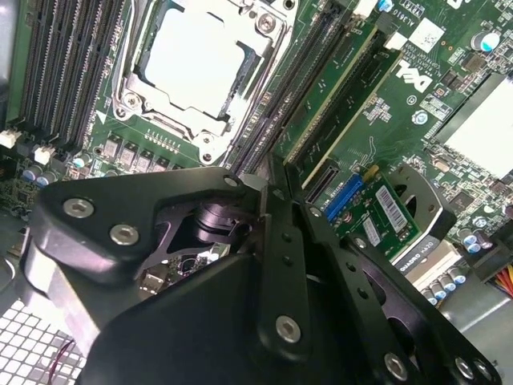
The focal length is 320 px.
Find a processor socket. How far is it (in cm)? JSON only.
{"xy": [205, 59], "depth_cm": 16.1}
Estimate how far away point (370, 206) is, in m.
0.17
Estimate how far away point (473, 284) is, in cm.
22.6
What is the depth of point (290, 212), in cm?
12.2
